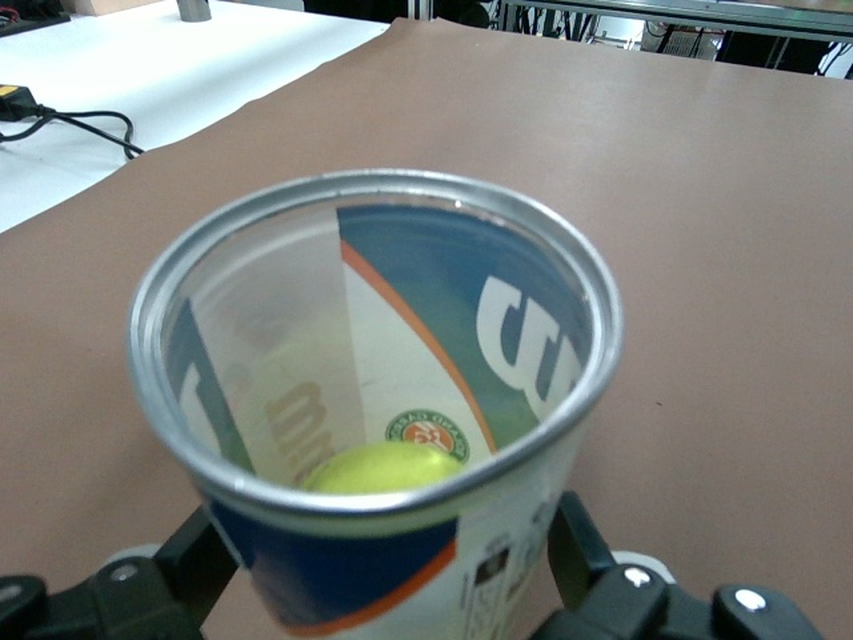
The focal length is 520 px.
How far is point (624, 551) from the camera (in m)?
0.261
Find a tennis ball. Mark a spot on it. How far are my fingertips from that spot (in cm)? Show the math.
Where the fingertips would meet: pixel (398, 521), depth ≈ 16.4 cm
Tennis ball: pixel (377, 467), depth ≈ 19.3 cm
Ahead = object depth − fingertip depth = 19.3 − 16.4 = 2.9 cm
Right of the fingertips ≈ -0.9 cm
Down from the fingertips ≈ -0.9 cm
Total distance = √(ahead² + right² + down²) = √(2.9² + (-0.9)² + (-0.9)²) = 3.2 cm
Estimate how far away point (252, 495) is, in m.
0.086
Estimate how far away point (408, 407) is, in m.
0.193
